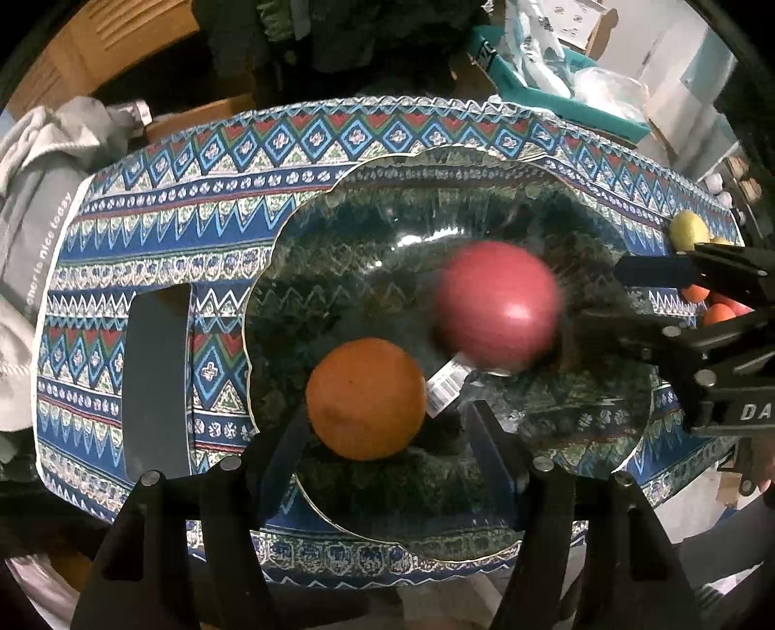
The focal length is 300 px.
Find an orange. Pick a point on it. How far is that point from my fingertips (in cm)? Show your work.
Where the fingertips would meet: pixel (384, 404), depth ≈ 13.1 cm
Orange: pixel (367, 388), depth ≈ 13.0 cm
Forward = object depth - fingertip depth = 13.0 - 13.1 = -0.1 cm
Right of the fingertips ≈ -0.8 cm
Down from the fingertips ≈ -0.7 cm
Distance = √(forward² + right² + down²) = √((-0.1)² + (-0.8)² + (-0.7)²) = 1.1 cm
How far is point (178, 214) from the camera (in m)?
0.214
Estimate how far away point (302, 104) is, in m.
0.224
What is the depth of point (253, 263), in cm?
21.3
